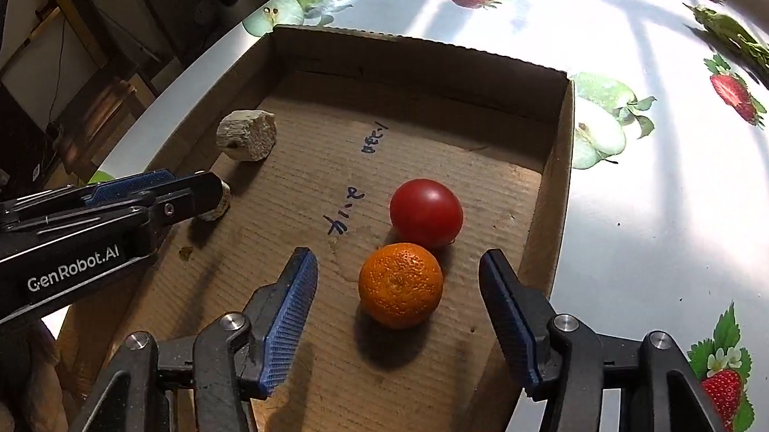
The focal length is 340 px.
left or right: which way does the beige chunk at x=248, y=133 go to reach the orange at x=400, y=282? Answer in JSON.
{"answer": "right"}

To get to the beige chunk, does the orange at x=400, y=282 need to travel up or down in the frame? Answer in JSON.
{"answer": "up"}

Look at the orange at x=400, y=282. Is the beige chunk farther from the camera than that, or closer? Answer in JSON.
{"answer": "farther"}

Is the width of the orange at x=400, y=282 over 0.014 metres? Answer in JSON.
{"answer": true}

